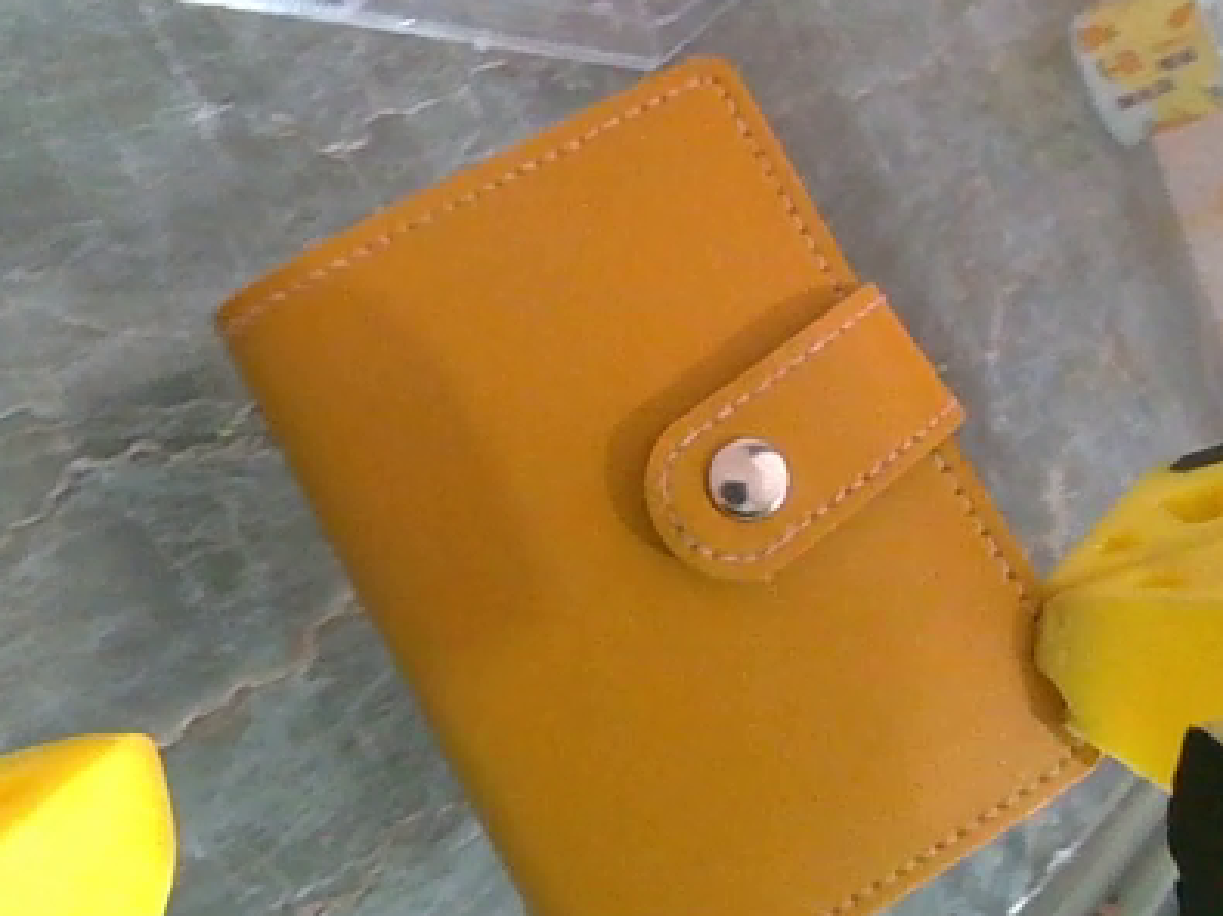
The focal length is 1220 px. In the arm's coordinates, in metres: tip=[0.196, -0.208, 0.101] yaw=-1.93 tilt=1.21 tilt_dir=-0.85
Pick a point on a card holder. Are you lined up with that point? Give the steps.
Card holder: at (633, 586)
Going straight down, the gripper lands at: (78, 874)
Gap right in the image ≈ 0.032 m
Gap up in the image ≈ 0.031 m
Image right, in the arm's axes = (cos(yaw), sin(yaw)) = (cos(-1.93), sin(-1.93)) = (-0.352, -0.936)
Image up, in the arm's axes = (-sin(yaw), cos(yaw)) = (0.936, -0.352)
Move = gap right × image right + gap up × image up = 0.032 × (-0.352, -0.936) + 0.031 × (0.936, -0.352) = (0.018, -0.041) m
New position = tip + move = (0.196, -0.208) + (0.018, -0.041) = (0.214, -0.249) m
Length of the move = √(0.018² + (-0.041)²) = 0.045 m
Lined up (within 0.02 m)? 0.045 ≥ 0.02, so no
